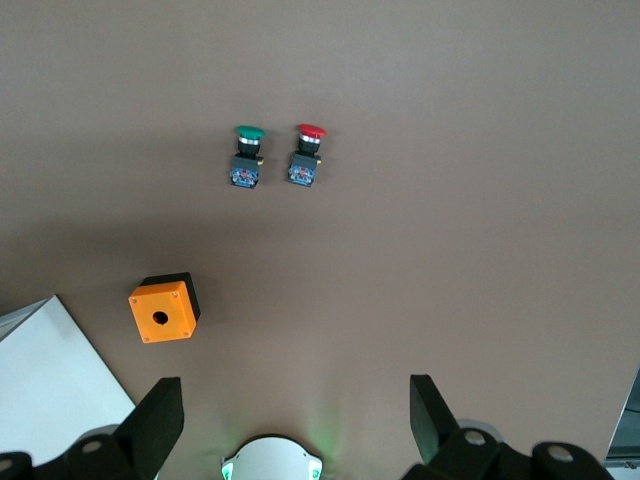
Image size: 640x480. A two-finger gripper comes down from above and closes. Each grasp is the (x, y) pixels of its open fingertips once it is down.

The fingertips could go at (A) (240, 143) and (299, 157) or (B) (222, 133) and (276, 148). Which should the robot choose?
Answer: B

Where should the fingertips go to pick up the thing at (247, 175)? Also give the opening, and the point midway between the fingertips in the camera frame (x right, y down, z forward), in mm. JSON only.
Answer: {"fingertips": [[228, 151], [270, 161]], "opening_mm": 59, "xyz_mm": [-100, -117, 533]}

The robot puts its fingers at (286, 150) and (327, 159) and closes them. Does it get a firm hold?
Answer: Yes

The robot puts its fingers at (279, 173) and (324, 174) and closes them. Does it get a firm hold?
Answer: Yes

